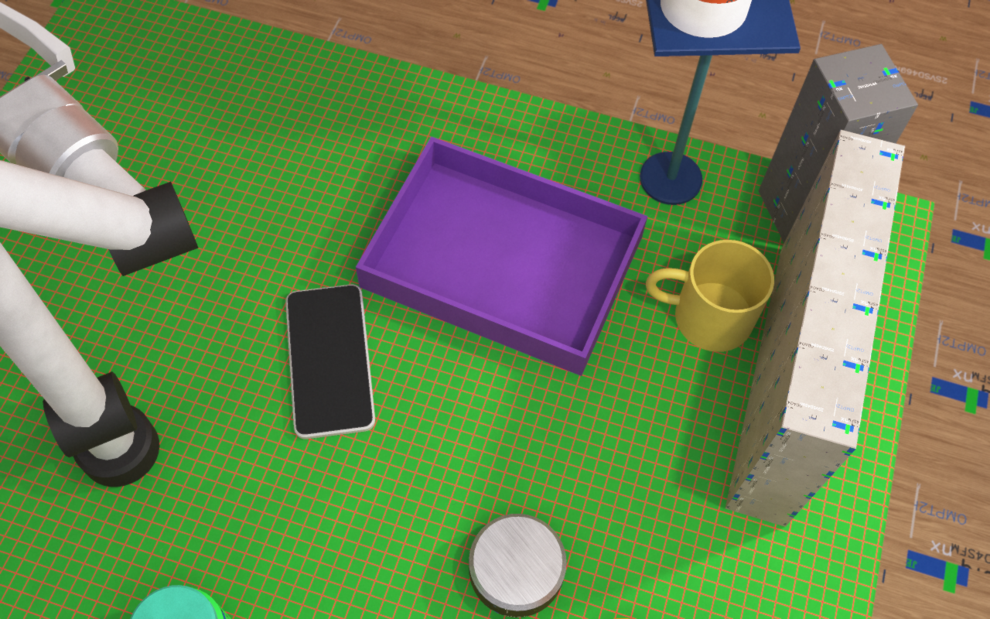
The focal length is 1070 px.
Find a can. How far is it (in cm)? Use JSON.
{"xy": [517, 565], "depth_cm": 92.0}
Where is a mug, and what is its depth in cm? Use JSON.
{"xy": [724, 285], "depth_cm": 109.0}
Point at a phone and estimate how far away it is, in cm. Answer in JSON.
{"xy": [329, 362], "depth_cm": 103.6}
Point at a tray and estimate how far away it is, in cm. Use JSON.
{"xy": [503, 254], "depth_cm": 110.4}
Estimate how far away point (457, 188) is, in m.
1.14
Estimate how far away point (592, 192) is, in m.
1.15
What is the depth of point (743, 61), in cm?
246.7
